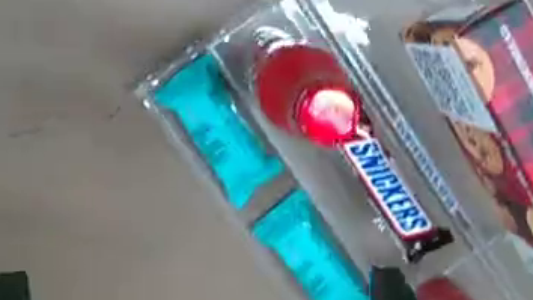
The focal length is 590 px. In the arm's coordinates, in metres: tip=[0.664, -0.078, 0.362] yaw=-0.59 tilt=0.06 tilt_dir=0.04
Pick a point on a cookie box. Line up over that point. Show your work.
Cookie box: pixel (485, 62)
Where the gripper would land: (211, 104)
Error right in the picture ≈ 0.132 m
Error up in the picture ≈ 0.047 m
Picture right, in the arm's axes = (cos(yaw), sin(yaw)) = (cos(-0.59), sin(-0.59)) = (0.831, -0.556)
Picture up, in the arm's axes = (-sin(yaw), cos(yaw)) = (0.556, 0.831)
Move = error right × picture right + error up × picture up = 0.132 × (0.831, -0.556) + 0.047 × (0.556, 0.831) = (0.136, -0.034) m
Goal = tip + move = (0.664, -0.078) + (0.136, -0.034) = (0.800, -0.112) m
Length of the move = √(0.136² + (-0.034)²) = 0.140 m
Lined up already (within 0.02 m)? 0.140 ≥ 0.02, so no
